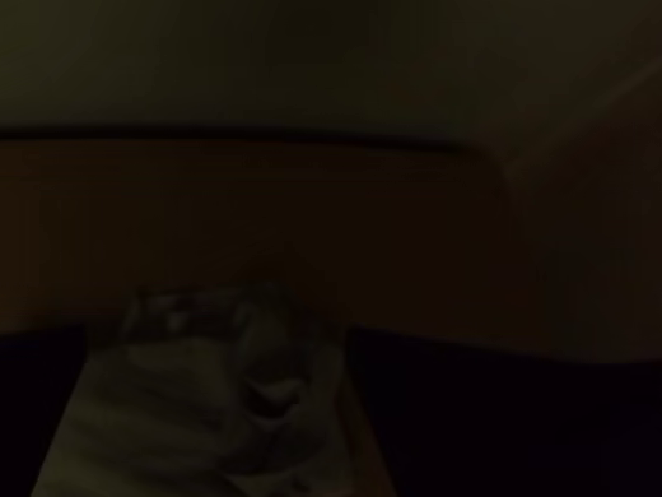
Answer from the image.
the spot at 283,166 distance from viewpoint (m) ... 0.520
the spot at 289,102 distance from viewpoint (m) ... 0.517
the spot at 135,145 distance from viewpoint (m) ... 0.413
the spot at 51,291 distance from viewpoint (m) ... 0.320
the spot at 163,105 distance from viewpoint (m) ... 0.430
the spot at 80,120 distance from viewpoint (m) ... 0.393
